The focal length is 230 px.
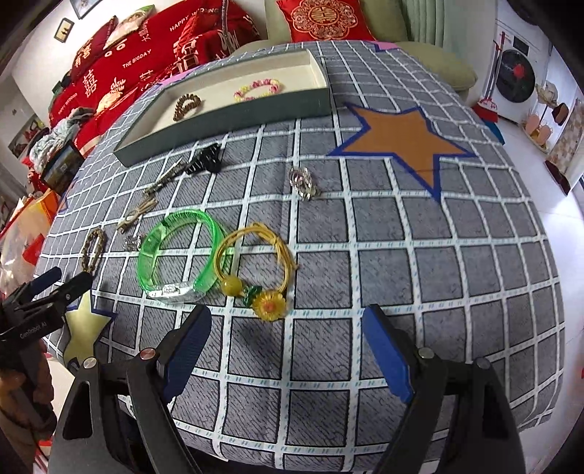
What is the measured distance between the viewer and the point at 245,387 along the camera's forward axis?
114 millimetres

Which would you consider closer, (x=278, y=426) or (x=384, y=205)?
(x=278, y=426)

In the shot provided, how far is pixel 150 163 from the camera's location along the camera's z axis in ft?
0.765

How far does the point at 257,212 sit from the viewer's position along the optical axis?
16.4cm

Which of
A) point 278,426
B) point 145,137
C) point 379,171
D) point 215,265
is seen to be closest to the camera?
point 278,426

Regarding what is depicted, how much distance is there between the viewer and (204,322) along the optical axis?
10.3 centimetres

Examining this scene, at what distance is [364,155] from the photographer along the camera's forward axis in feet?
0.567

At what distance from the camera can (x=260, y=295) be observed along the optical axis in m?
0.126

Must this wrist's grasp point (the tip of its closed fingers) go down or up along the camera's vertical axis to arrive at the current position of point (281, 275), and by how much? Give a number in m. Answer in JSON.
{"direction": "up", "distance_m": 0.020}

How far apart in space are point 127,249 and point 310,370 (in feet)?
0.627

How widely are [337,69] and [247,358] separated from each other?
0.406 m

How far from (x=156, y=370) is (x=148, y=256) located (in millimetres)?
124

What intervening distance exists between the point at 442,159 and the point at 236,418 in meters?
0.260

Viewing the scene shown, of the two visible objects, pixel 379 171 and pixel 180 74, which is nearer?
pixel 379 171

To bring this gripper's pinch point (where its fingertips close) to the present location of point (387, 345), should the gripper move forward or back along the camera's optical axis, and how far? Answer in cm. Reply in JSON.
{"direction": "back", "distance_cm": 5.0}

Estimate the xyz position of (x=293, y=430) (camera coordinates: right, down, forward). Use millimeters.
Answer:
(4, 104, 98)

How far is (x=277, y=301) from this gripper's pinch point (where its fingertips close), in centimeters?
1.0

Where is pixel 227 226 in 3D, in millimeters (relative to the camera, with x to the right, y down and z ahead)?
(-44, -17, 165)

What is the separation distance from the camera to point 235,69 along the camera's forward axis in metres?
0.299

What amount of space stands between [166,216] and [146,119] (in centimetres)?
24.9

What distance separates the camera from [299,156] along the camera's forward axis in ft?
0.600

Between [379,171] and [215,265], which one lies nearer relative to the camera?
[215,265]

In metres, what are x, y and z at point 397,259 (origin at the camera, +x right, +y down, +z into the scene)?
(0.070, 0.006, 0.130)

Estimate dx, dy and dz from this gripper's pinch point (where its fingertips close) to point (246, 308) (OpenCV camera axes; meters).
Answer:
(-0.026, 0.000, 0.005)

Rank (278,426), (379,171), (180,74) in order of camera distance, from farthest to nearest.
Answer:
1. (180,74)
2. (379,171)
3. (278,426)

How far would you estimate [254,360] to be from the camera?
120mm

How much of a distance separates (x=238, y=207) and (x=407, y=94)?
0.894ft
